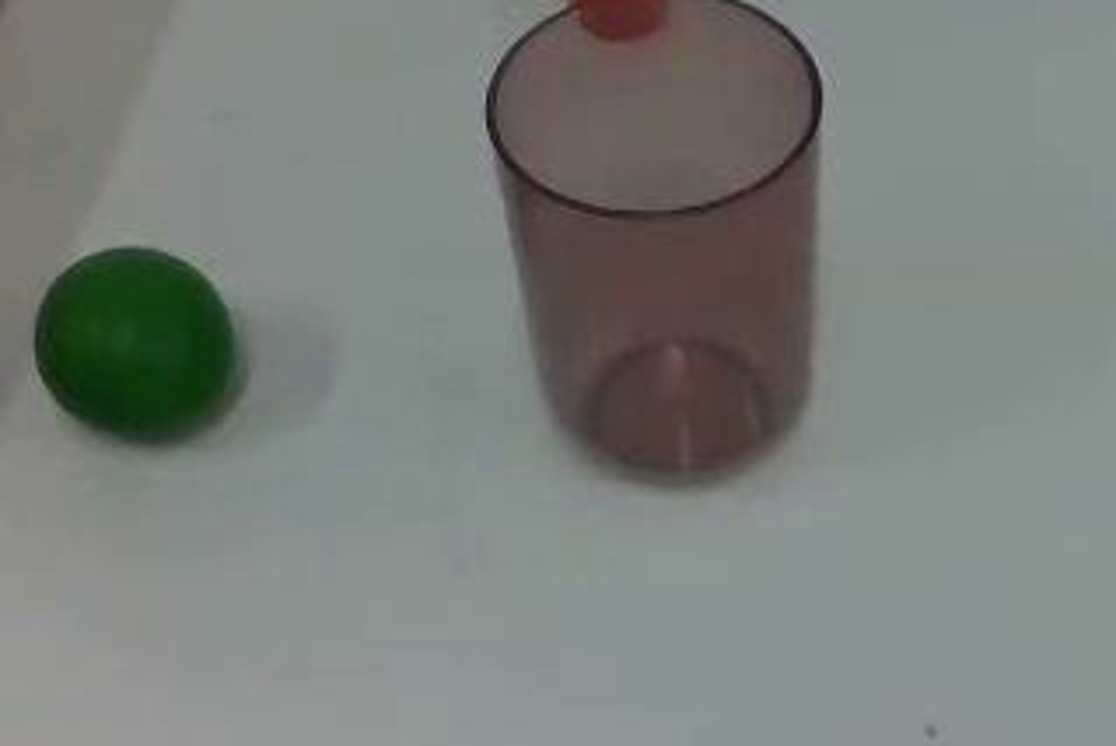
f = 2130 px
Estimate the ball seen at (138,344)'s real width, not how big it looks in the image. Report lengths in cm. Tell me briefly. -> Something like 4.6 centimeters.
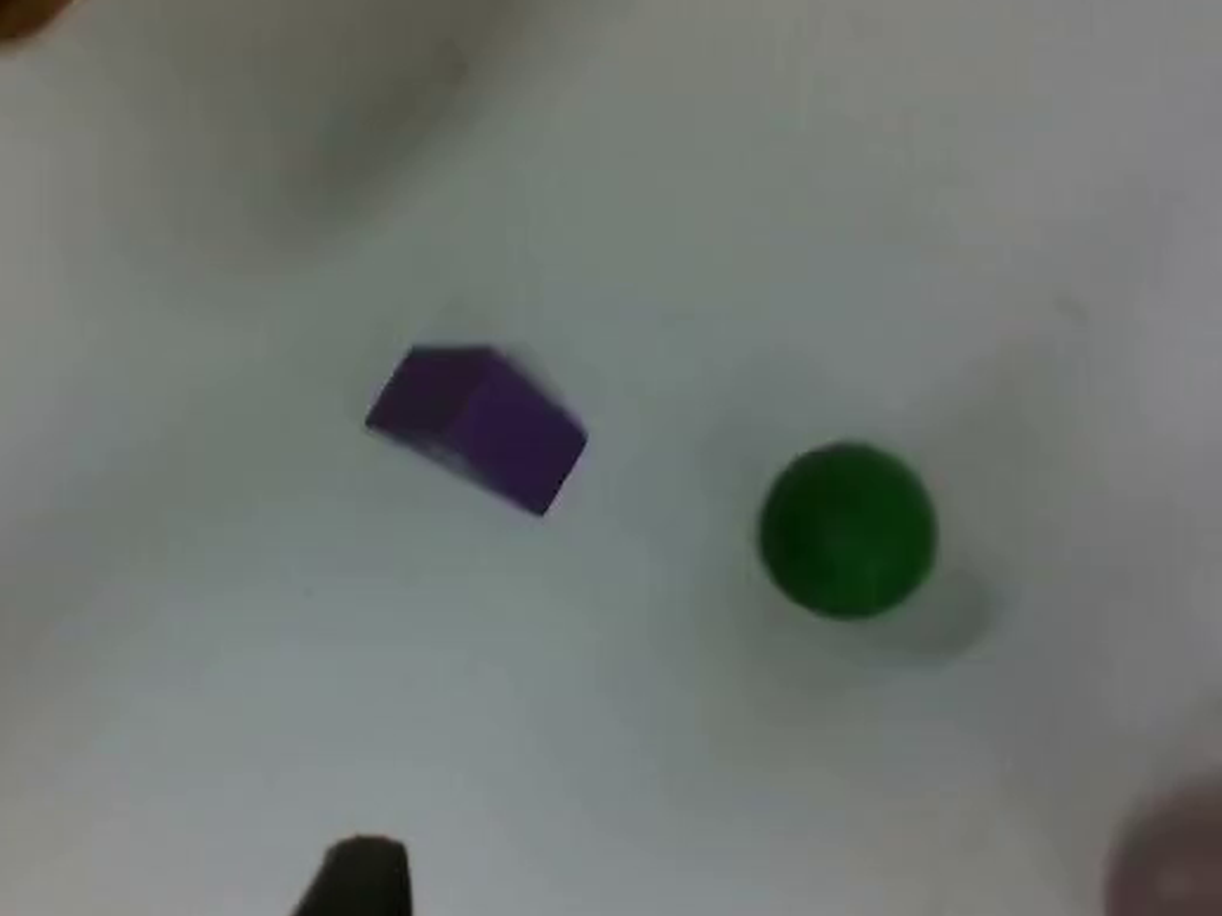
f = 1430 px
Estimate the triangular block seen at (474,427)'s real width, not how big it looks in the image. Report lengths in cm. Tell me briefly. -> Something like 3.3 centimeters.
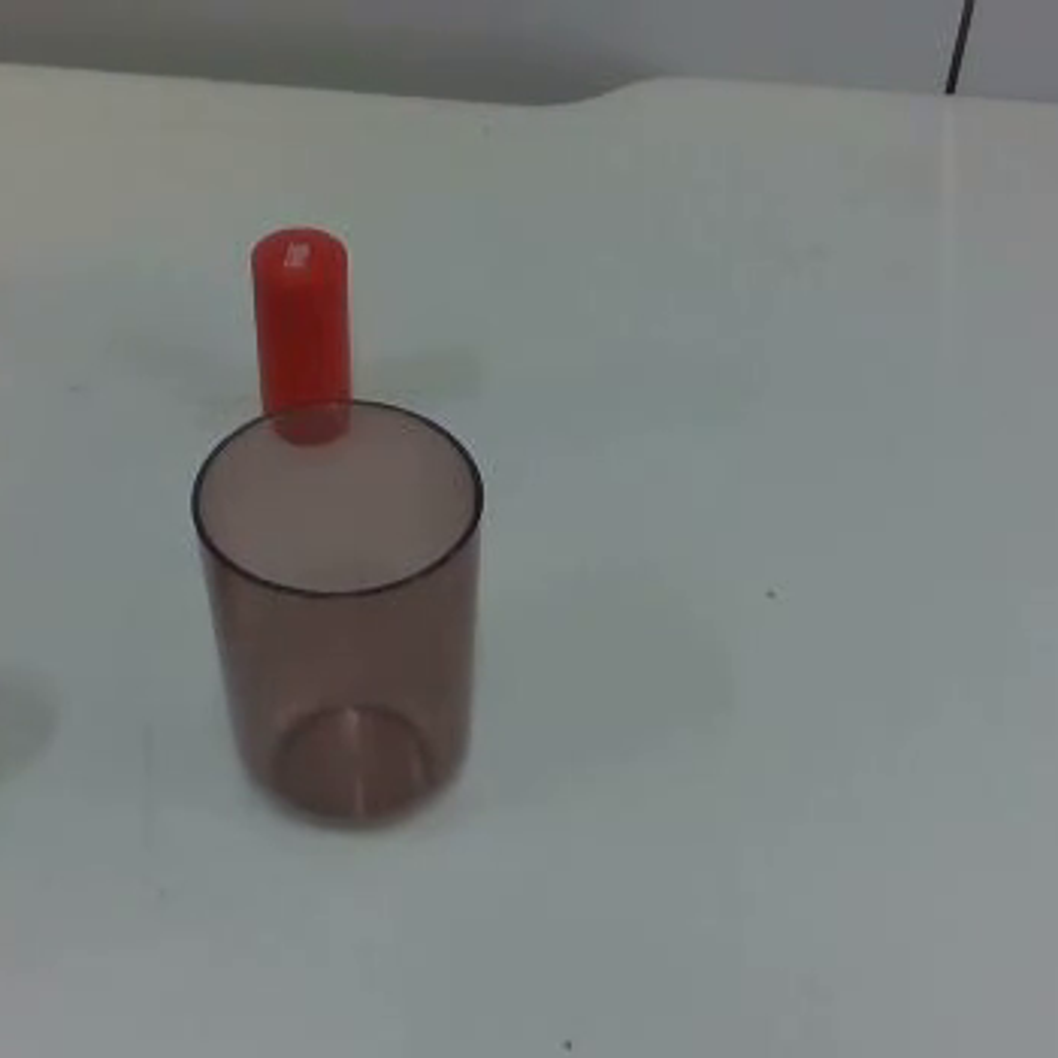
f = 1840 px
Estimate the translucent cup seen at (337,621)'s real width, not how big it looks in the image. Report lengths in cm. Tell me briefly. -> Something like 6.3 centimeters.
